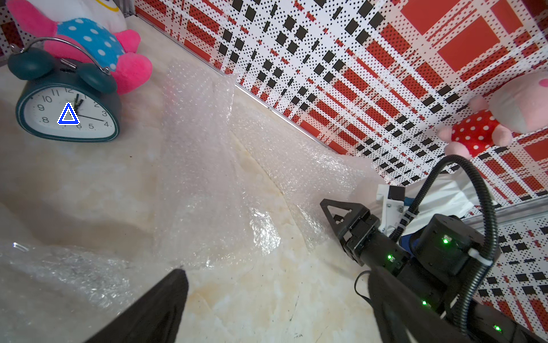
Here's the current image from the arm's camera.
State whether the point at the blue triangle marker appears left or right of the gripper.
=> Left, no doubt.
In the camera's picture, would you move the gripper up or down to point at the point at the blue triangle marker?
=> Looks like up.
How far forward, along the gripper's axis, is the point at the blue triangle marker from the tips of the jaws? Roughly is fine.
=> Close to 166 mm.
